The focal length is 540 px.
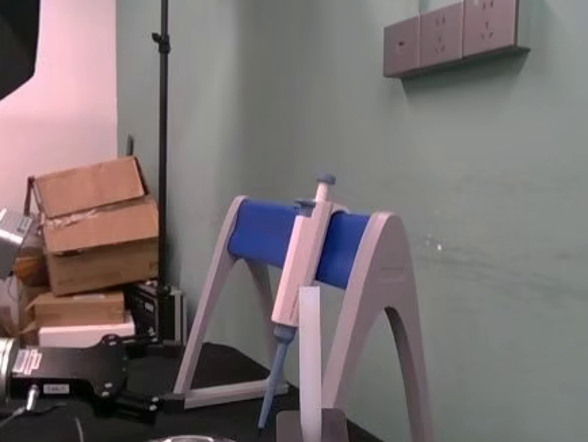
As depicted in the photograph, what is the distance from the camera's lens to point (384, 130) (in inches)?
38.98

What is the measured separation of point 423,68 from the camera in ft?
2.85

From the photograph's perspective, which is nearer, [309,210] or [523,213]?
[309,210]

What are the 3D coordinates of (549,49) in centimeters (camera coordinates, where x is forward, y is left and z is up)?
(72.3, -34.0, 22.8)

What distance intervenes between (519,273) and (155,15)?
1.81 metres

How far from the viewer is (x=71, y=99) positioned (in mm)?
2498

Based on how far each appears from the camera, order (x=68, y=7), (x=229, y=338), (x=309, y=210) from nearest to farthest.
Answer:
1. (x=309, y=210)
2. (x=229, y=338)
3. (x=68, y=7)

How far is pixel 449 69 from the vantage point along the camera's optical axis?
0.86 metres

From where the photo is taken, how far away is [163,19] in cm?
123.6

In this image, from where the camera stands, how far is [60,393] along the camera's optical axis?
1.487 feet

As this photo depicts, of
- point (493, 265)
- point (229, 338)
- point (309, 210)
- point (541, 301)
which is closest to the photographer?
point (309, 210)

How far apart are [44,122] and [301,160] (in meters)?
1.74

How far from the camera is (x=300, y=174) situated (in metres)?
1.22

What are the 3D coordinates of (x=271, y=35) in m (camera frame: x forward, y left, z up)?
(1.317, 0.056, 0.453)

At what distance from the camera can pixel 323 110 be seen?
1148mm

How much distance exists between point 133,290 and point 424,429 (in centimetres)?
158.5

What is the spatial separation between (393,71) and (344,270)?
54.7 centimetres

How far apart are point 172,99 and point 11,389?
157.9 centimetres

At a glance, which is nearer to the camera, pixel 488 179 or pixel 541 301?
pixel 541 301

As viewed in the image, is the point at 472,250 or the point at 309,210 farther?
the point at 472,250

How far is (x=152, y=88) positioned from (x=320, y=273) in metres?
1.84

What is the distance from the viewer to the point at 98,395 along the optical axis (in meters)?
0.44

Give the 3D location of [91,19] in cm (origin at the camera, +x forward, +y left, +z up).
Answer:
(250.9, 95.9, 95.2)
